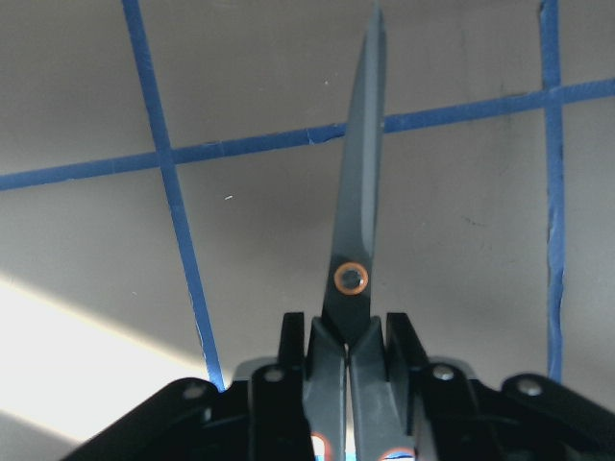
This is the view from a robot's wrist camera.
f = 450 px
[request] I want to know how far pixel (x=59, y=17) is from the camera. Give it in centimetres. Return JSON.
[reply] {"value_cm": 26.7}
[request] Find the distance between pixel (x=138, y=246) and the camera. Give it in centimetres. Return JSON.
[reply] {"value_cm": 30.1}
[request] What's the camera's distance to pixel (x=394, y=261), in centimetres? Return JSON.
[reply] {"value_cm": 29.7}
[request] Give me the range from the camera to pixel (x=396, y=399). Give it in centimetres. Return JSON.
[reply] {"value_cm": 14.0}
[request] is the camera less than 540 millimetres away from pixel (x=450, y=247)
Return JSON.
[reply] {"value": true}
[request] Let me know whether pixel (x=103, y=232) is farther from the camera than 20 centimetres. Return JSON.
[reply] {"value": true}
